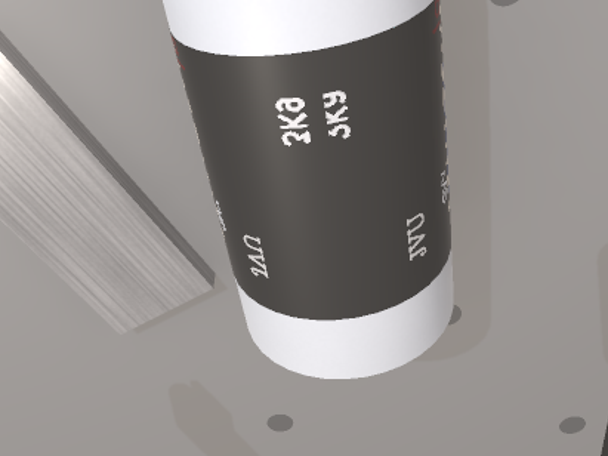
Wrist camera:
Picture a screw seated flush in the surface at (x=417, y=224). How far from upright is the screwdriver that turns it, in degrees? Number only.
40
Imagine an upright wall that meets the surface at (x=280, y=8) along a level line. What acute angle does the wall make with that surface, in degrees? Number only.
84
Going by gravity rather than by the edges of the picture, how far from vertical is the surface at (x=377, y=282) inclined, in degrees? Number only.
72
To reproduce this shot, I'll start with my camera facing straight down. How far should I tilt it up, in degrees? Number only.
36
